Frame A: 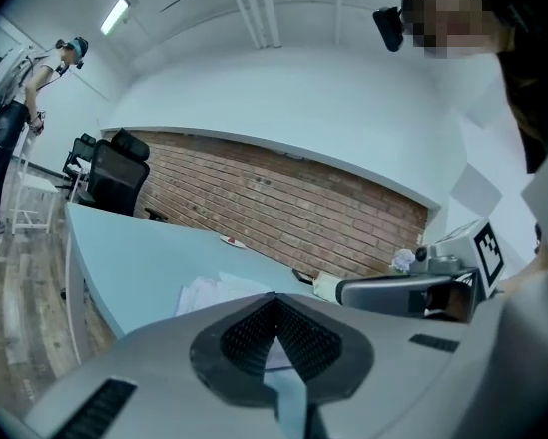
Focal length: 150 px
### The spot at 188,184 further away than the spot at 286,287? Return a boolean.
true

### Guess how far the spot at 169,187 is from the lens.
1152 millimetres

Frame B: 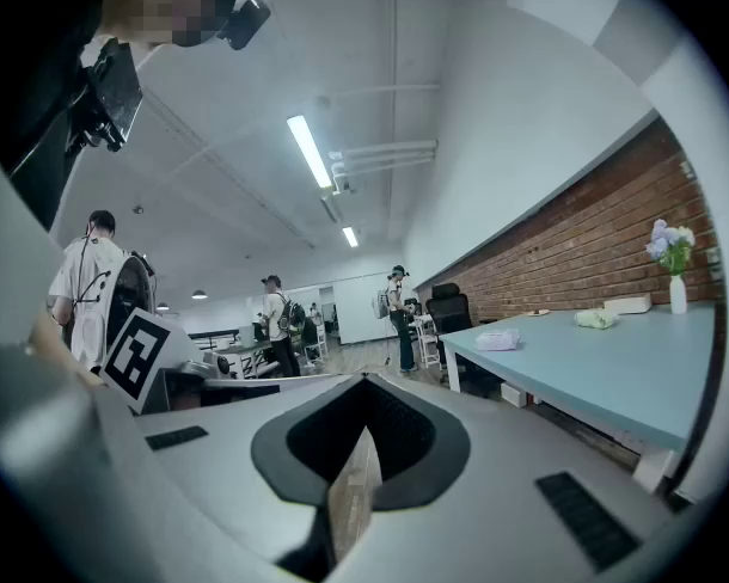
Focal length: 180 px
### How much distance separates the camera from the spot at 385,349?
4255 millimetres

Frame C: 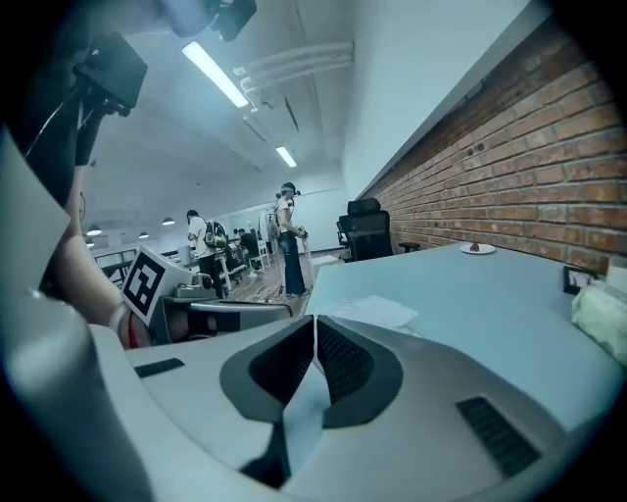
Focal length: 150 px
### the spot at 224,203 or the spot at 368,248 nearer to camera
the spot at 368,248

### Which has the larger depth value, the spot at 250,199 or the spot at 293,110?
the spot at 250,199

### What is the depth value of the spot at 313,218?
5175 millimetres

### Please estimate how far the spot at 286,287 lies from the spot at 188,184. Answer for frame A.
1096 millimetres

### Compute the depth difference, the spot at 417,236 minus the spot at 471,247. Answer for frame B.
1970 millimetres

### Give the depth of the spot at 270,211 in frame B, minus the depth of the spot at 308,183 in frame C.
-1587 millimetres

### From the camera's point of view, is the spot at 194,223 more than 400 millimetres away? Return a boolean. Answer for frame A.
true

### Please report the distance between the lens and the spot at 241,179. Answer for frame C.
4899 millimetres

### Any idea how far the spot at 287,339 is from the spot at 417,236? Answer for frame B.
3151 millimetres

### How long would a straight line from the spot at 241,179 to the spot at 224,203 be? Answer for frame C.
1067 millimetres

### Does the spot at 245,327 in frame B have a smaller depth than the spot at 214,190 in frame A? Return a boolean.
false

